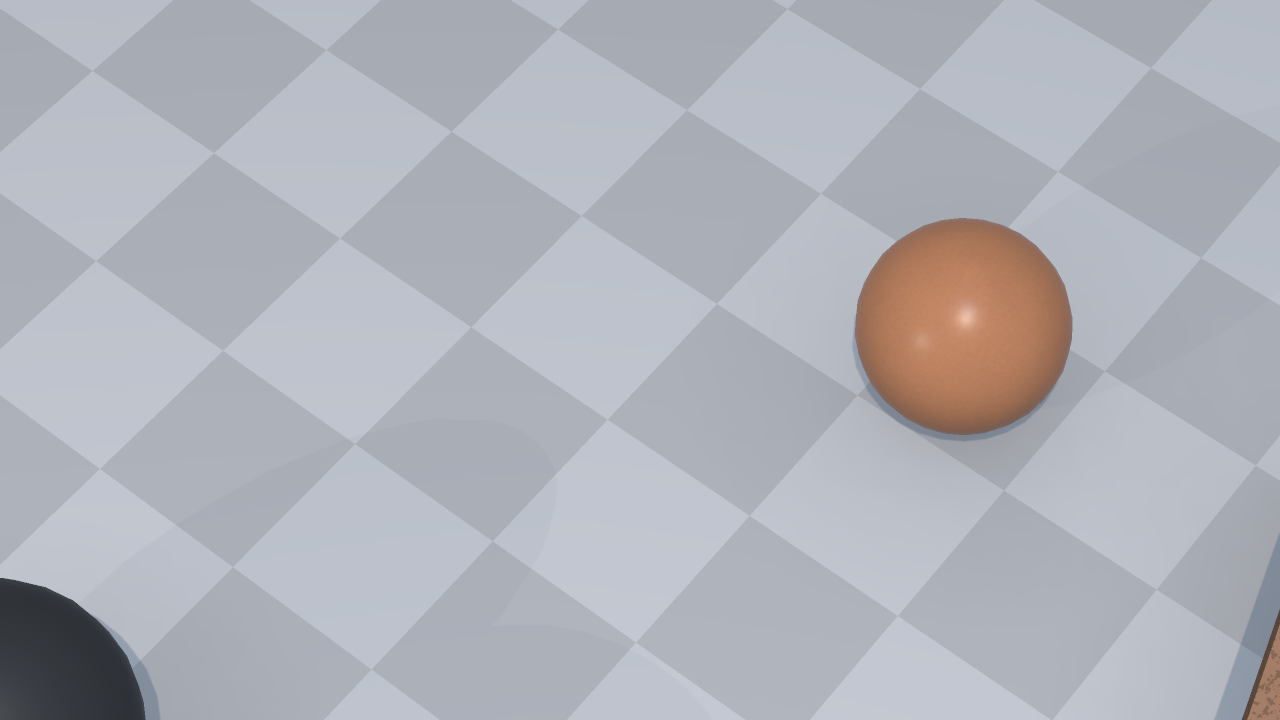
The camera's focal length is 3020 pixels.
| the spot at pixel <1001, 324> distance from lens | 57.7 cm |
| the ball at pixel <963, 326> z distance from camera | 57.6 cm |
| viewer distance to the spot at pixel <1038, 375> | 58.3 cm |
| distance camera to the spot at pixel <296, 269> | 63.1 cm |
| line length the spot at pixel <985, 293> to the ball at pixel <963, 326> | 0.8 cm |
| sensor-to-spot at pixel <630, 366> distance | 61.8 cm |
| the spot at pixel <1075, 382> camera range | 61.6 cm |
